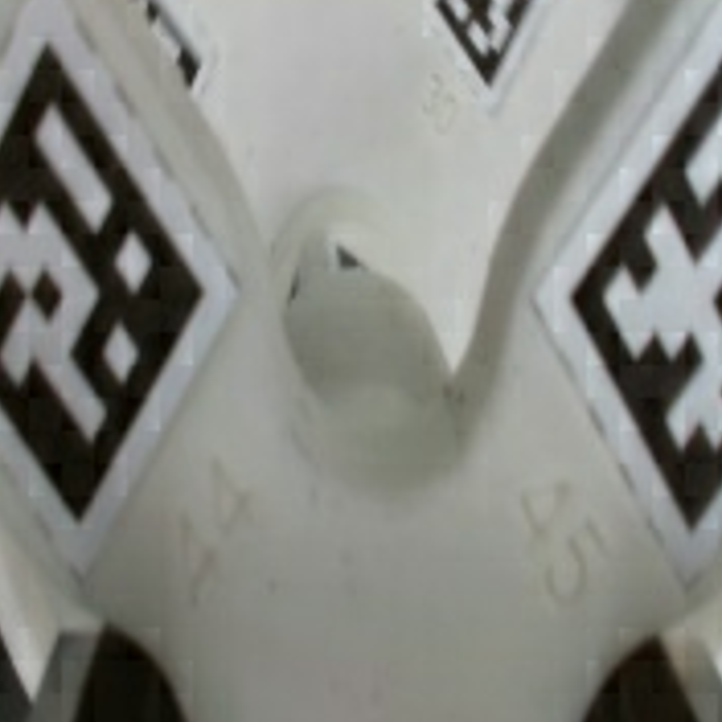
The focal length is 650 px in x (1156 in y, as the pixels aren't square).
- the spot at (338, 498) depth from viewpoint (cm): 6.0
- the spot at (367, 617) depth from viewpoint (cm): 6.3
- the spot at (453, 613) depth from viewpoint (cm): 6.3
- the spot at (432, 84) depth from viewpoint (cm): 16.9
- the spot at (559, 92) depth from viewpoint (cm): 17.2
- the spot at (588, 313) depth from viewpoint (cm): 5.7
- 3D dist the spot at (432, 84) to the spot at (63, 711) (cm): 13.2
